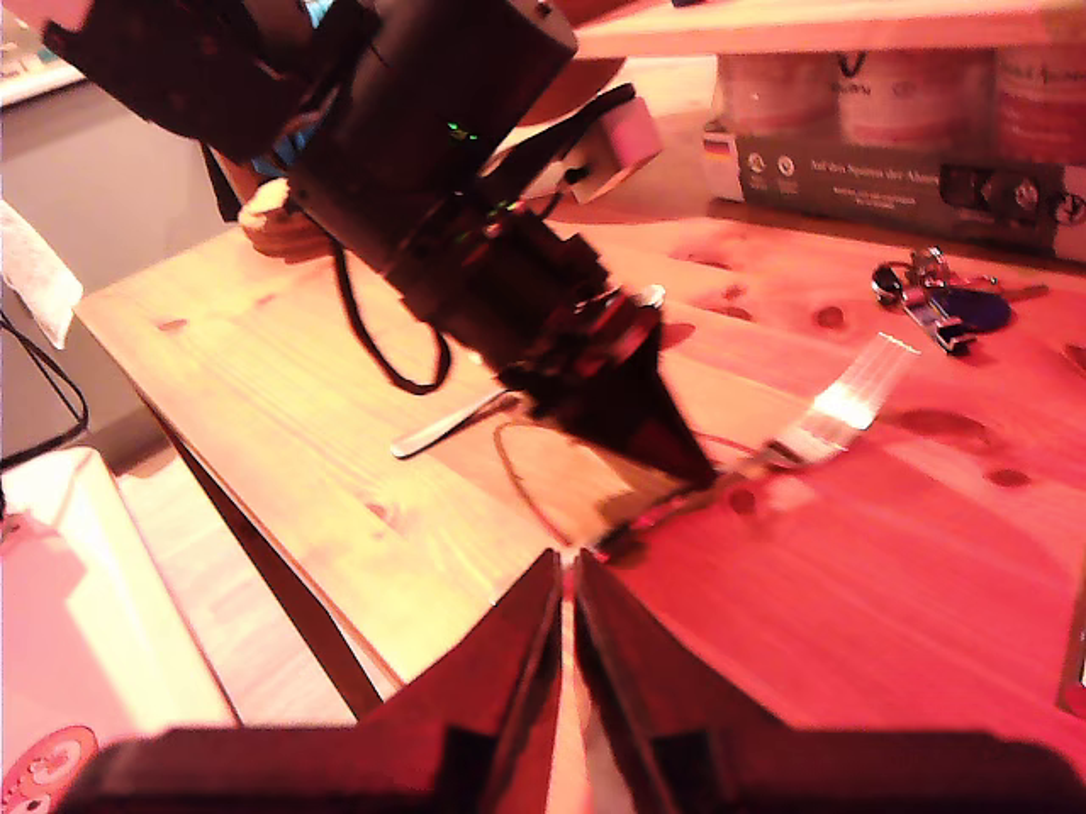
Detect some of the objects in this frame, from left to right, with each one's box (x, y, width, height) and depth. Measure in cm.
metal spoon: [390, 283, 275, 177]; 43.9 cm
black cardboard box: [703, 122, 383, 141]; 43.3 cm
white jar: [714, 54, 123, 82]; 54.2 cm
white jar: [835, 51, 139, 98]; 46.6 cm
bunch of keys: [872, 246, 139, 110]; 41.4 cm
white jar: [996, 44, 90, 120]; 39.8 cm

